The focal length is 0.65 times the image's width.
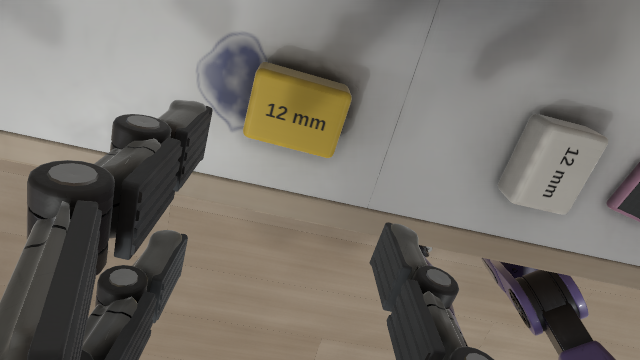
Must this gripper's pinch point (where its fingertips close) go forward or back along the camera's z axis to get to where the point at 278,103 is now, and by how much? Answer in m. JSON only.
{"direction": "forward", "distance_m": 0.087}

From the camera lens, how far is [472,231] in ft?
1.022

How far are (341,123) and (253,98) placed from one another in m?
0.052

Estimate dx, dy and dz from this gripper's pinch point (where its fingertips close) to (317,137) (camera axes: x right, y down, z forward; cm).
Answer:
(1.0, -4.8, 9.6)

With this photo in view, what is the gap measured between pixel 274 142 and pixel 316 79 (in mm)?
44

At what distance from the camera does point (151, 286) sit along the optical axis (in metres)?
0.143

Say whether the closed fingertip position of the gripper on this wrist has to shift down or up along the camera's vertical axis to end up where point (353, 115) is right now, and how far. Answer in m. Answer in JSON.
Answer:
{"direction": "up", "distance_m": 0.064}

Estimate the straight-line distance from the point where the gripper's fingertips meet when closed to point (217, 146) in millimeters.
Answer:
143

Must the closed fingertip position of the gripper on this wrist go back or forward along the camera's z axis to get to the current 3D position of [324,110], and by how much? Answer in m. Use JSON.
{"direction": "forward", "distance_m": 0.089}

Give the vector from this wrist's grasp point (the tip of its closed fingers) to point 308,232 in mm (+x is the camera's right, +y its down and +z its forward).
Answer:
(-20, 124, 1038)

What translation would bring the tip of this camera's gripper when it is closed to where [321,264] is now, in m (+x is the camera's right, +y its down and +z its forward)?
(0.016, 0.223, 1.087)

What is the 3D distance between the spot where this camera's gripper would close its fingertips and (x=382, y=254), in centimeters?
3.8

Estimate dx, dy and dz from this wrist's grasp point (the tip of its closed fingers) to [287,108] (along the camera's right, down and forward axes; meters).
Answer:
(-0.007, -0.064, 0.088)

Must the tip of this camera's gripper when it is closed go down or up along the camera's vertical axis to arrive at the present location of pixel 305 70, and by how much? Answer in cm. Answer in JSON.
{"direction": "up", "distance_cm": 9.0}

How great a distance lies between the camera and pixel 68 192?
0.255 feet

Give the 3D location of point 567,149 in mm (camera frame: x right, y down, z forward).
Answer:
(149, -18, 256)

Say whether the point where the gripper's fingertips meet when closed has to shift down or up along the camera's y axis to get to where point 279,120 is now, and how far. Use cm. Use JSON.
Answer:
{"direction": "up", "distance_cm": 5.8}

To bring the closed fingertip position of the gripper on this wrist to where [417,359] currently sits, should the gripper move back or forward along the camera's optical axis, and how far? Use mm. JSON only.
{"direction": "back", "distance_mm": 36}

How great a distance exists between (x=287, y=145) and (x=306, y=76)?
0.041 meters

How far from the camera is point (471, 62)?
258mm
